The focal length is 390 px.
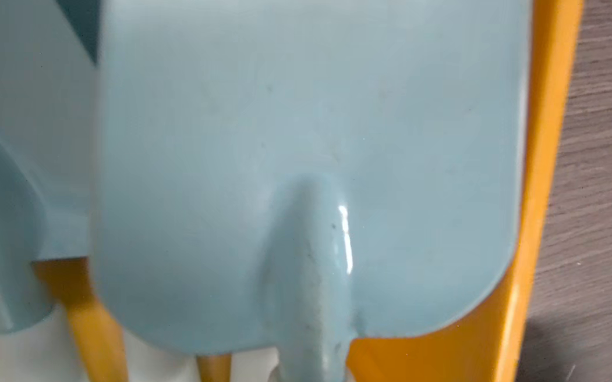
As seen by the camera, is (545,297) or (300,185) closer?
(300,185)

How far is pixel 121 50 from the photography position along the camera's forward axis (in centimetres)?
5.9

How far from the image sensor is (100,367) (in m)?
0.111

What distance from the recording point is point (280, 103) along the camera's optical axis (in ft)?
0.201

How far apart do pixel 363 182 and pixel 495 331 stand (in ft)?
0.137

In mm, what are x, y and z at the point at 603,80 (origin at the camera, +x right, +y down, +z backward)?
(114, -39, -152)

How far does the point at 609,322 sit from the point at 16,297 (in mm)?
236

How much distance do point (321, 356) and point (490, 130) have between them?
0.045m

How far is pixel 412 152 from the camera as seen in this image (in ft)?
0.208

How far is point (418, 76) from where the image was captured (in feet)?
0.202

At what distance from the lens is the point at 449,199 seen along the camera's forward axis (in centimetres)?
6.5

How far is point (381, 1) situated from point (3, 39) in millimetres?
67

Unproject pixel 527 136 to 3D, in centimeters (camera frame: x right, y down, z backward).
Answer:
(3.8, -0.9, -6.8)

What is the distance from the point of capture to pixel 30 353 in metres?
0.087

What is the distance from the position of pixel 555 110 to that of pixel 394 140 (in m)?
0.029

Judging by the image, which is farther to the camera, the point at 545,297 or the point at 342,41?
the point at 545,297

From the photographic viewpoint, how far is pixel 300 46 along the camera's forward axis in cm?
6.0

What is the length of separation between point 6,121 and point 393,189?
7.6cm

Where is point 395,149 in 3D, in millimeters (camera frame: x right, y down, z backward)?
(14, -6, -63)

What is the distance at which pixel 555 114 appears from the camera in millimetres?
67
